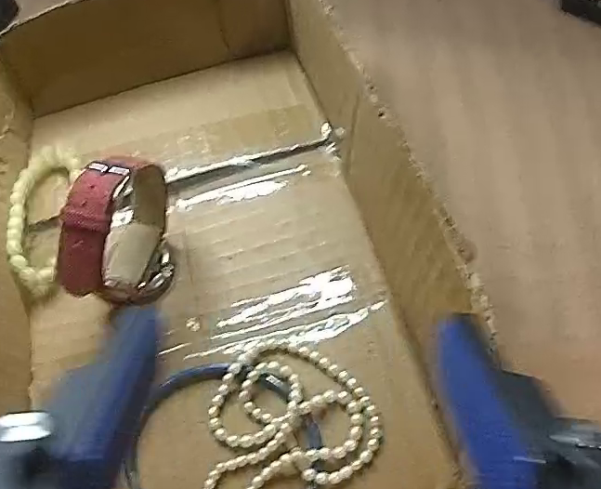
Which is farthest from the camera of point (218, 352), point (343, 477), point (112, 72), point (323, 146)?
point (112, 72)

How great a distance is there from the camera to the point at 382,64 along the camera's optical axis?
0.30 meters

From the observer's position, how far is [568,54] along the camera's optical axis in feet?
0.96

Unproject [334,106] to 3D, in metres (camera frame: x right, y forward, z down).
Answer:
(0.015, 0.250, -0.061)

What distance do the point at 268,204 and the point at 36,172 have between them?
12.1 cm

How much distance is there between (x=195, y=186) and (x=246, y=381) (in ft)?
0.32

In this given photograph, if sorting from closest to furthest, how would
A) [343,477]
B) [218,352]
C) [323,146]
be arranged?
1. [343,477]
2. [218,352]
3. [323,146]

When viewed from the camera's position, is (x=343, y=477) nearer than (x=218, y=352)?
Yes

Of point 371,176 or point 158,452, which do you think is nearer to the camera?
point 158,452

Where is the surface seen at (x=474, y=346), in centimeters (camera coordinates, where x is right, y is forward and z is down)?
(3.3, 10.4, 2.0)

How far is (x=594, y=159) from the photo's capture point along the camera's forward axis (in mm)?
254

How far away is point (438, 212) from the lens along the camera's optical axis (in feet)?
0.57

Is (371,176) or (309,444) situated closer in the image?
(309,444)

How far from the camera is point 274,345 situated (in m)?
0.22

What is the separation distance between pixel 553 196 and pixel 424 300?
0.10 m

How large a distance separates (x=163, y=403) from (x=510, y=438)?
0.16m

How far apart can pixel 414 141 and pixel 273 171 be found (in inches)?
2.76

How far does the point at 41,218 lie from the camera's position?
25.6 centimetres

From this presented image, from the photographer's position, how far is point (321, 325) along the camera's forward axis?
221 mm

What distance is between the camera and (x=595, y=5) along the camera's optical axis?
11.74 inches

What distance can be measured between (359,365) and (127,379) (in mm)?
129

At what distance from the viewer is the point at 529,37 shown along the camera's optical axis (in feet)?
0.99

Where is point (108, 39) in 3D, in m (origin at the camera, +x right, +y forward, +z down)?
(-0.102, 0.275, -0.106)
